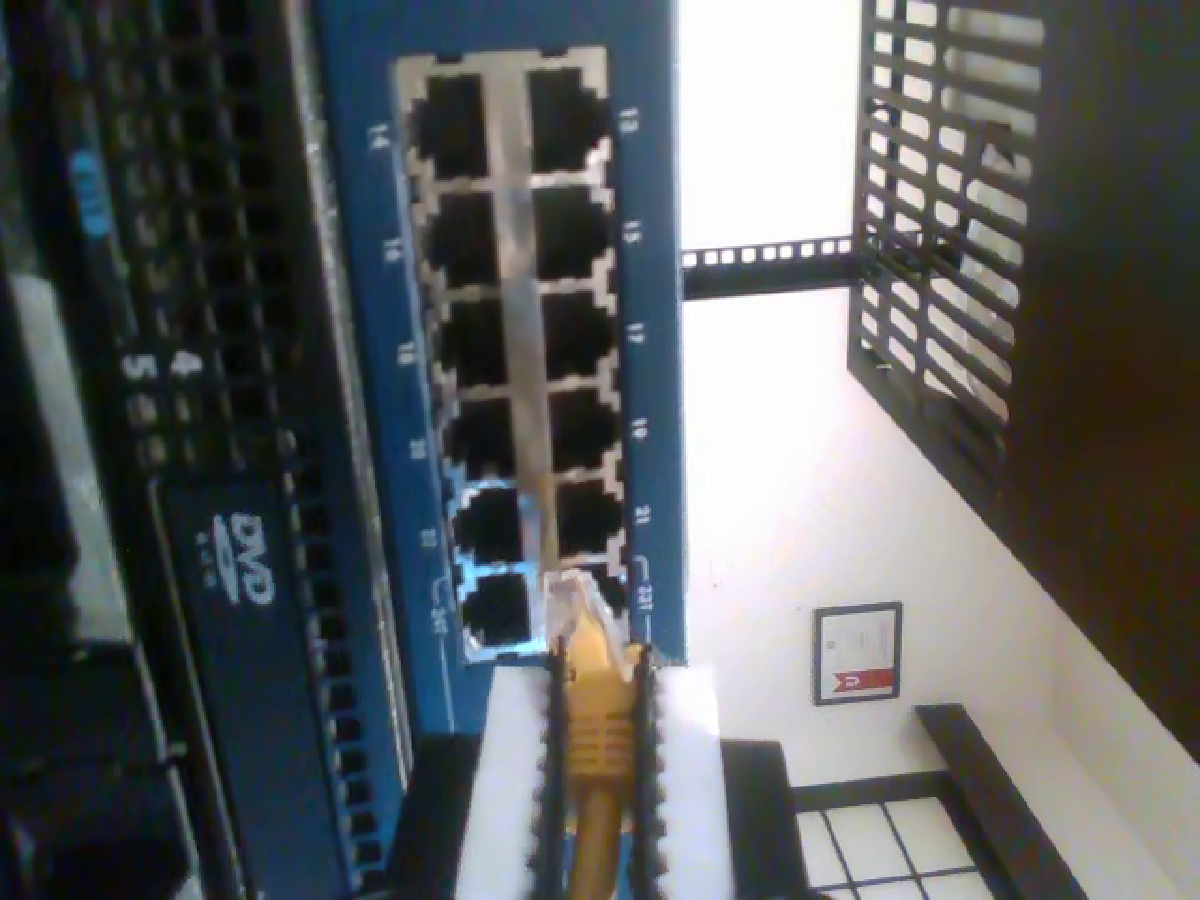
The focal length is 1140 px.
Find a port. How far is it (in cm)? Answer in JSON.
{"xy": [582, 329], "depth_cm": 15.6}
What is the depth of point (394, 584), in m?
0.166
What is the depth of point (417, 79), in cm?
14.0
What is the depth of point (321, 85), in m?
0.138
